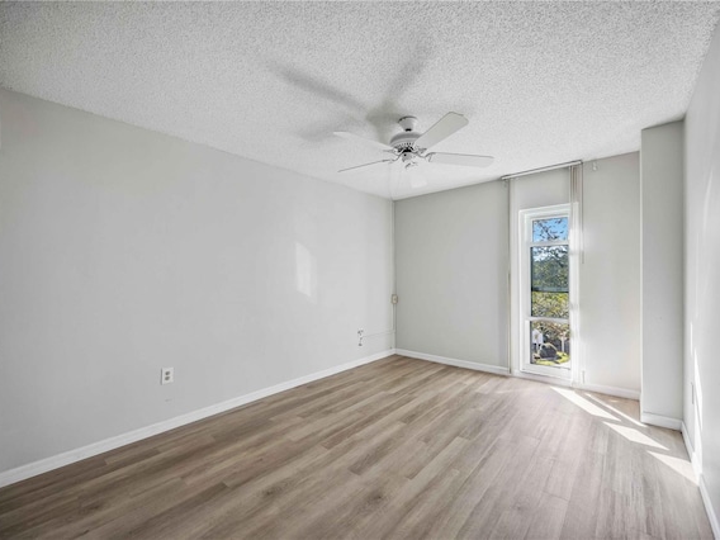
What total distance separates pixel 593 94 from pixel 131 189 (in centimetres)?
353

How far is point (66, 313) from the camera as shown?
7.85ft

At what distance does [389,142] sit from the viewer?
9.70 feet

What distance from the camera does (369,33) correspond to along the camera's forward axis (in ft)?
5.57

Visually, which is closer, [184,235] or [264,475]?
[264,475]

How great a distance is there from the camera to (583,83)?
2.11 metres

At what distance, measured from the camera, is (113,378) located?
2.59 meters

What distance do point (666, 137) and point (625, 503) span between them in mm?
2795

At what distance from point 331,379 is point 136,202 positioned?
279 centimetres

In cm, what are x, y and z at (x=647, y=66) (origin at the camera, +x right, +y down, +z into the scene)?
(172, -122, 194)

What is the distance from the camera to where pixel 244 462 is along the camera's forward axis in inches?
93.3

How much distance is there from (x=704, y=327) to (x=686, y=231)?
984mm

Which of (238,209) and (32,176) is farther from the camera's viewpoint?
(238,209)

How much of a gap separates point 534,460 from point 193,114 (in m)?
3.57

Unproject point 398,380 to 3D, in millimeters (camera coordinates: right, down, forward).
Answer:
(483, 1361, 4051)

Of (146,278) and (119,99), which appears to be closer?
(119,99)

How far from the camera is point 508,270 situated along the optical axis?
4.17m

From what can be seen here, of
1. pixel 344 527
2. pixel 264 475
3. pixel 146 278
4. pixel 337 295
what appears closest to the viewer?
pixel 344 527

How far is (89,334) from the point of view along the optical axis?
8.17 feet

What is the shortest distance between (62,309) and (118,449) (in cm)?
112

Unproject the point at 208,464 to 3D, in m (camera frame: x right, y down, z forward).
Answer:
(-1.05, 1.36, 2.34)

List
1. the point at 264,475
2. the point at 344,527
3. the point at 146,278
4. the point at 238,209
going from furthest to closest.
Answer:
the point at 238,209
the point at 146,278
the point at 264,475
the point at 344,527

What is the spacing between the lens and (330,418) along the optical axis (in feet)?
9.94
